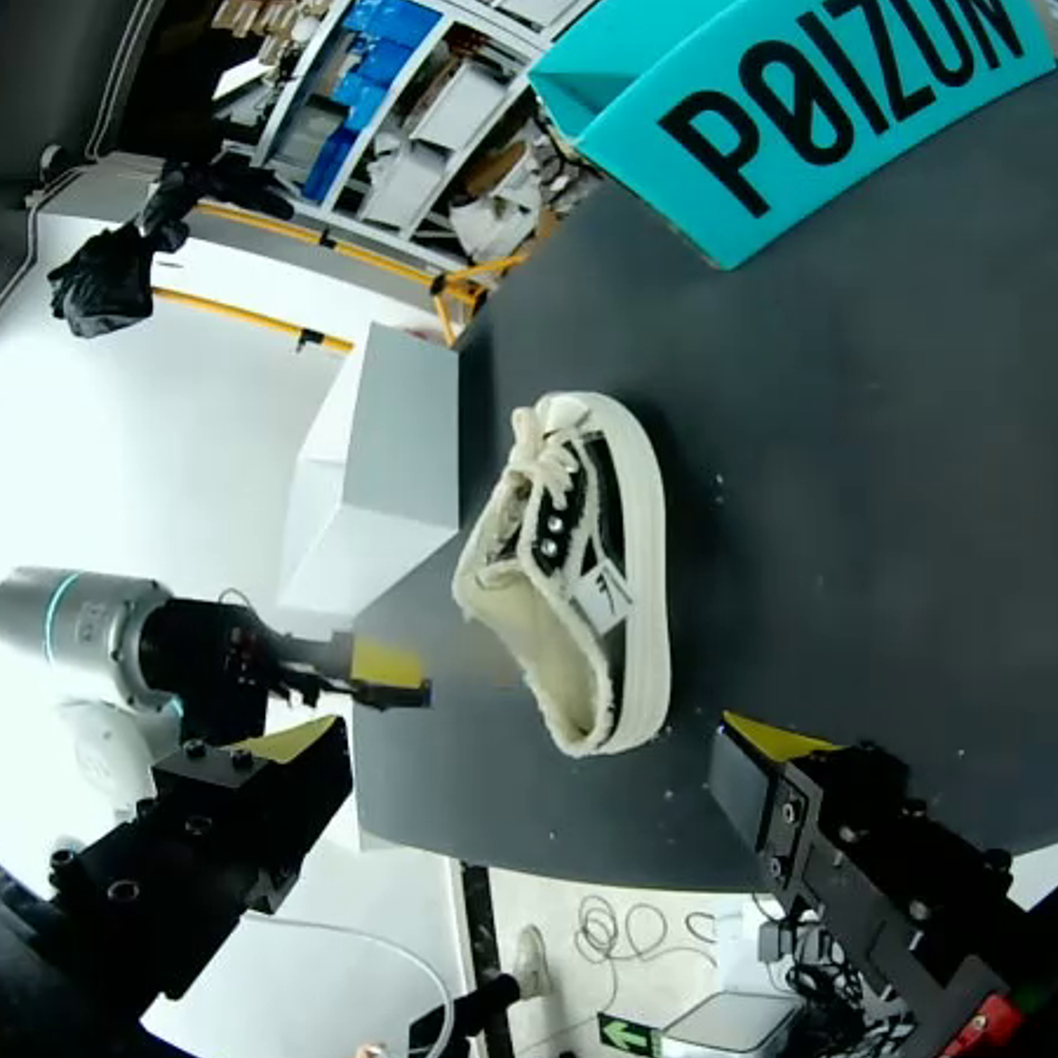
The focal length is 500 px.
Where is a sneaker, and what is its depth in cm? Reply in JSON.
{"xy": [567, 584], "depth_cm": 28.5}
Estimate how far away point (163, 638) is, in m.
0.248
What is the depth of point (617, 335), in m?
0.400
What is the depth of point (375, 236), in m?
1.943
